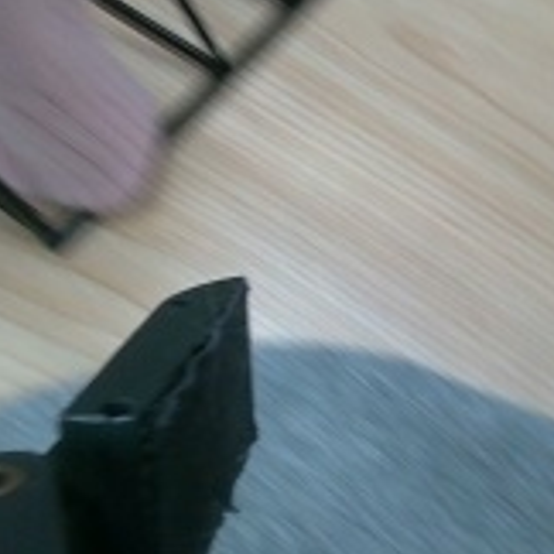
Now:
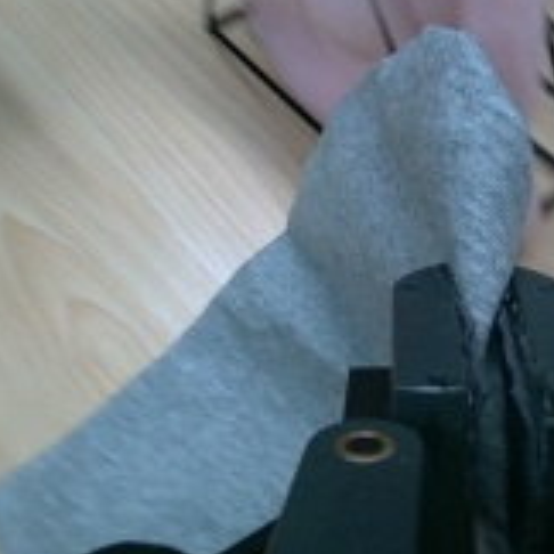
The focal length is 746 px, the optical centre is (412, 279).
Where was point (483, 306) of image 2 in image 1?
moved
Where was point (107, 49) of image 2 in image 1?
out of view
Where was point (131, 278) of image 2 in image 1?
out of view
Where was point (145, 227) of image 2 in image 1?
out of view
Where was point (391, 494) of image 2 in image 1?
on the gripper
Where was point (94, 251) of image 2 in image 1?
out of view
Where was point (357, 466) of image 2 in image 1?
on the gripper
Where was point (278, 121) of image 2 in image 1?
out of view
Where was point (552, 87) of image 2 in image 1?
out of view
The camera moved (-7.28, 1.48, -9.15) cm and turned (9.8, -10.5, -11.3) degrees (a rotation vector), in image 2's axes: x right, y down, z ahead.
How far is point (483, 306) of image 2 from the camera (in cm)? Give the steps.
In image 1: it moved, so can't triangulate
Depth by eye ≈ 9.5 cm
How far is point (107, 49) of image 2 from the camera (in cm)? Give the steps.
In image 1: out of view, so can't triangulate
Depth by eye ≈ 36.2 cm
